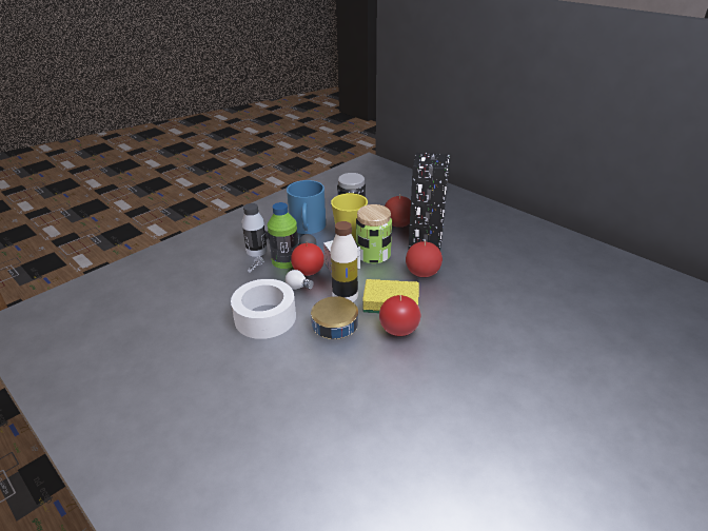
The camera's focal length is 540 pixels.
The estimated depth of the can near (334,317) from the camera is ninety-five centimetres.
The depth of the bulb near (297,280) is one hundred five centimetres.
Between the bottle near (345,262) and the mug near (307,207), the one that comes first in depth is the bottle.
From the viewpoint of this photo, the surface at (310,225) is one hundred twenty-three centimetres away.
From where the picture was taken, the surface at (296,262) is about one hundred eight centimetres away.
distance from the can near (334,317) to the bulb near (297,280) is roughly fourteen centimetres
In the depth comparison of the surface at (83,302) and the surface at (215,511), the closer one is the surface at (215,511).
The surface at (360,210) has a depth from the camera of one hundred eleven centimetres.
